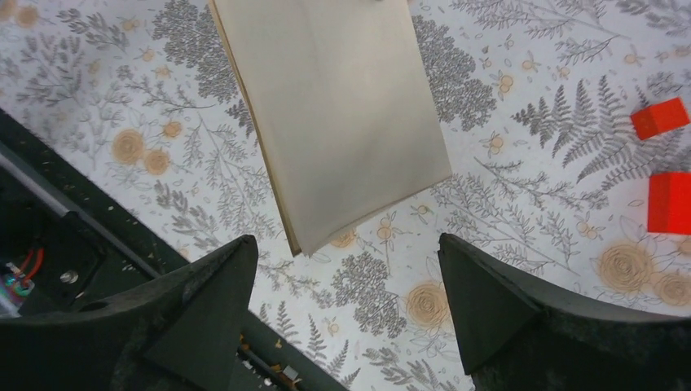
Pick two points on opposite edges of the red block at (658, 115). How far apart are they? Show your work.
True size ≈ 2.4 cm
Edge pixels: (655, 104), (664, 131)
Size in pixels = √((664 - 655)² + (131 - 104)²) = 28 px
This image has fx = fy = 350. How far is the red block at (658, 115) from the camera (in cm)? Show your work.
Distance = focal length × true size / size in pixels = 350 × 2.4 / 28 = 30.0 cm
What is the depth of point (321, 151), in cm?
13.9
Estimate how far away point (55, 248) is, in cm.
38.0
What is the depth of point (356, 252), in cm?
33.8
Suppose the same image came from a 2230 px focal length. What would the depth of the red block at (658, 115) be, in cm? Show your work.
Distance = focal length × true size / size in pixels = 2230 × 2.4 / 28 = 191.1 cm
